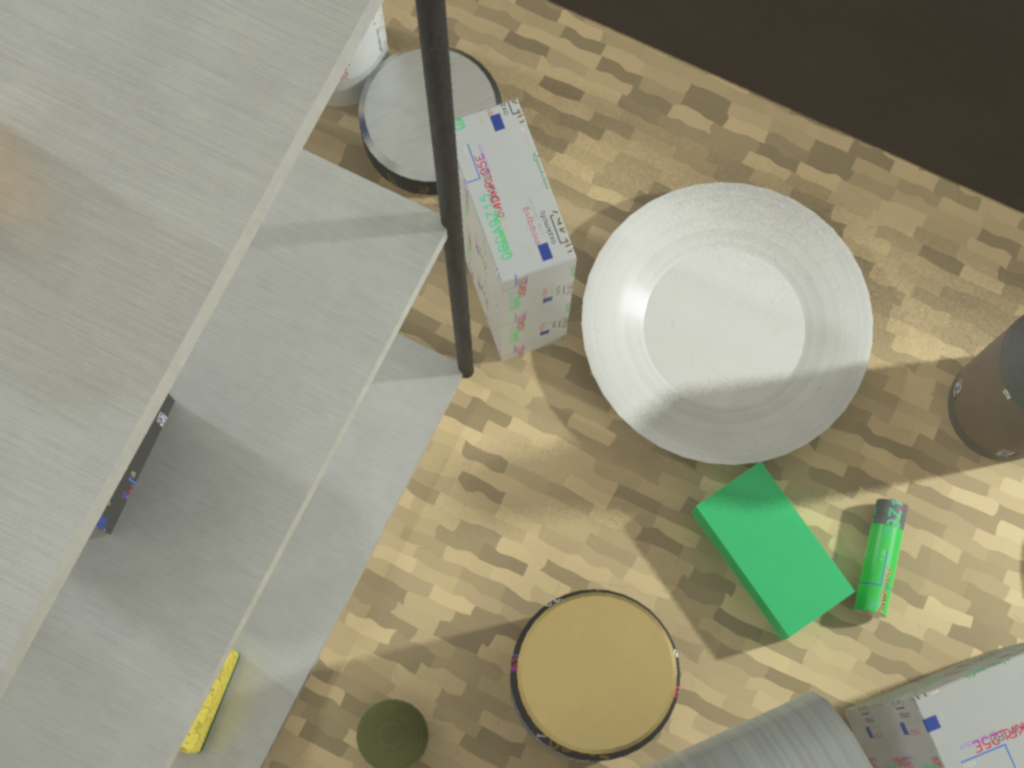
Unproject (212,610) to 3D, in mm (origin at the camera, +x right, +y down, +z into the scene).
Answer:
(-121, 92, 715)

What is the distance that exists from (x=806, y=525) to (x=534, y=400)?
0.564 feet

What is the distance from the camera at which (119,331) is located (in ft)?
1.489

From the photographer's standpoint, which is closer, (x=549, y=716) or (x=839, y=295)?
(x=549, y=716)

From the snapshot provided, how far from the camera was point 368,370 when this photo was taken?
73.6 cm

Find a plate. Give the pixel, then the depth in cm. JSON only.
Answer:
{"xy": [727, 323], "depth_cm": 103.6}

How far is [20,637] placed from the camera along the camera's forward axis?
1.436ft

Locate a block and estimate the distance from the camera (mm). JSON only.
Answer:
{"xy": [772, 551], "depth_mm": 985}

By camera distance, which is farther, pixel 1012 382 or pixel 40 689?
pixel 1012 382

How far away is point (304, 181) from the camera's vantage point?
75.4 cm

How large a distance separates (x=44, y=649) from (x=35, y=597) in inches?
11.26

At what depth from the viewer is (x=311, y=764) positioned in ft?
3.231

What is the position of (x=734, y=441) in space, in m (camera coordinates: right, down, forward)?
(0.127, 0.033, 1.010)

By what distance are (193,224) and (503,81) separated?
63.3 cm

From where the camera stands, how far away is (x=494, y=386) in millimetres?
1031

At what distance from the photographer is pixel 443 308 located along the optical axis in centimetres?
104.1

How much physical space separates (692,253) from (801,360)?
0.090 metres

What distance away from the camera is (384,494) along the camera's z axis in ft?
3.299

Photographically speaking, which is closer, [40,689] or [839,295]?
[40,689]
